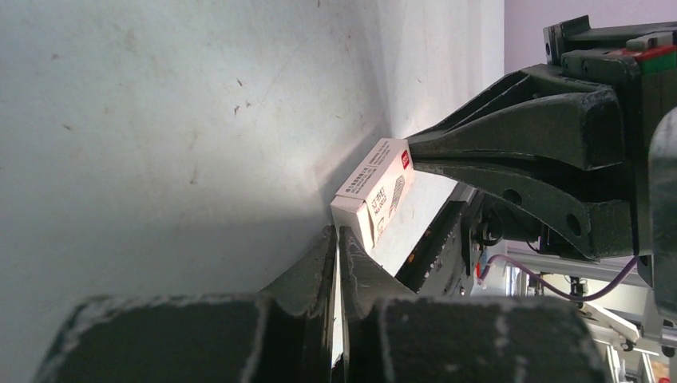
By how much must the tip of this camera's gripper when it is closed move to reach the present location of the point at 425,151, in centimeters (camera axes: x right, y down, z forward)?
(4.6, -3.9, 2.7)

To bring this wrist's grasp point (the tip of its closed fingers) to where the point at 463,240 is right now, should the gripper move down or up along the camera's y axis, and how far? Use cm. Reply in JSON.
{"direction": "down", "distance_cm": 3.5}

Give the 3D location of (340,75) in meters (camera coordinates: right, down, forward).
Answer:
(0.000, -0.053, 0.156)

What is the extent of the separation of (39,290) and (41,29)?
1.99 inches

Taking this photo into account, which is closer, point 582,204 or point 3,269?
point 3,269

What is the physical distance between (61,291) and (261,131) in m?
0.069

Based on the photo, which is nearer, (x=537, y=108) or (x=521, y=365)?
(x=521, y=365)

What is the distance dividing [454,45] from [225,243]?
0.300m

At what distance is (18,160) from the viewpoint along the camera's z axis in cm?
6.3

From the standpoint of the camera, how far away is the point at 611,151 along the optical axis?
97 millimetres

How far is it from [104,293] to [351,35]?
14.2 cm

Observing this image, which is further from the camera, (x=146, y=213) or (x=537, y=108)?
(x=537, y=108)

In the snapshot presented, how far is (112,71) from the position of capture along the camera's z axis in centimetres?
7.6

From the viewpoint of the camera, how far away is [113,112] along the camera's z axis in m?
0.077

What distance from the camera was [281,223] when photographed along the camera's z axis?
0.415 feet

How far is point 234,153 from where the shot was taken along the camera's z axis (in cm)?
10.6

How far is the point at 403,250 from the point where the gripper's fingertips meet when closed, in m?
0.099

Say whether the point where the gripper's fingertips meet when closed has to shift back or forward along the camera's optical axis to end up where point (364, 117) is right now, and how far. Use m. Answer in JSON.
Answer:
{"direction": "forward", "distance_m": 0.027}

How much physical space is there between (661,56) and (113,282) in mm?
146

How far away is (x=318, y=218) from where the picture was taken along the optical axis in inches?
5.79

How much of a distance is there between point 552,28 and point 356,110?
0.098 meters

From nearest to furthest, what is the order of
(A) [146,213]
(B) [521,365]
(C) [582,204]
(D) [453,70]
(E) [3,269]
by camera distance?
(B) [521,365]
(E) [3,269]
(A) [146,213]
(C) [582,204]
(D) [453,70]

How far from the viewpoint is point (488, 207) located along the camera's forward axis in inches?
16.80

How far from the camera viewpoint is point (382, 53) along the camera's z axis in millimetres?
190

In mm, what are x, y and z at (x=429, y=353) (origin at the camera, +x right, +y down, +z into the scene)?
(8, 14, 31)

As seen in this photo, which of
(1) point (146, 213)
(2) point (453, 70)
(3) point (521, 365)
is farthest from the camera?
(2) point (453, 70)

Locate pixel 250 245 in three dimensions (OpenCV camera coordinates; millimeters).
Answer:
(-30, 17, 114)
